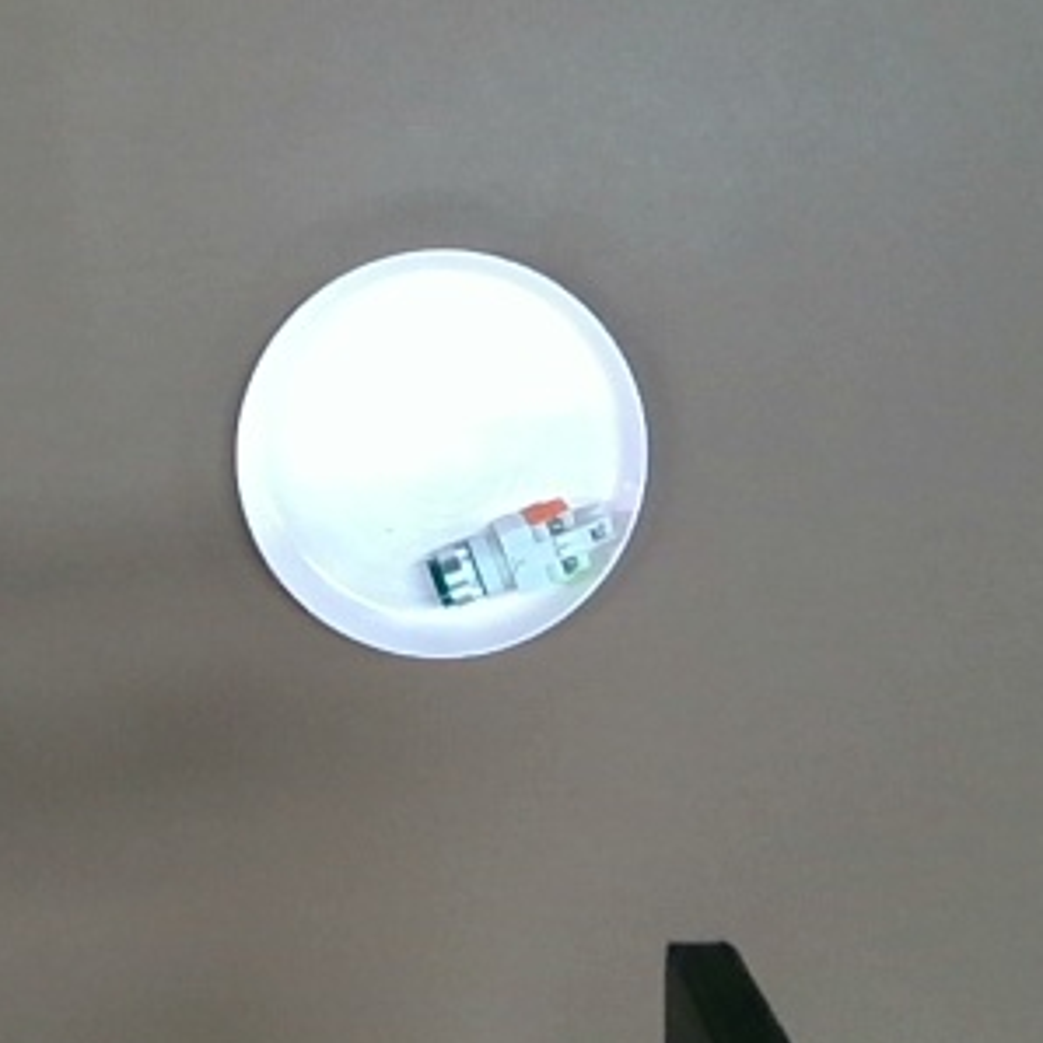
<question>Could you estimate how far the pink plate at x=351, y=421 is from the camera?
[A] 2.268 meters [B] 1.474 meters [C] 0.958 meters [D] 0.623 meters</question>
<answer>[D] 0.623 meters</answer>
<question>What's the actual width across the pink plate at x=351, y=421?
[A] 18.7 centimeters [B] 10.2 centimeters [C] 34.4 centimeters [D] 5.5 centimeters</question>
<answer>[A] 18.7 centimeters</answer>
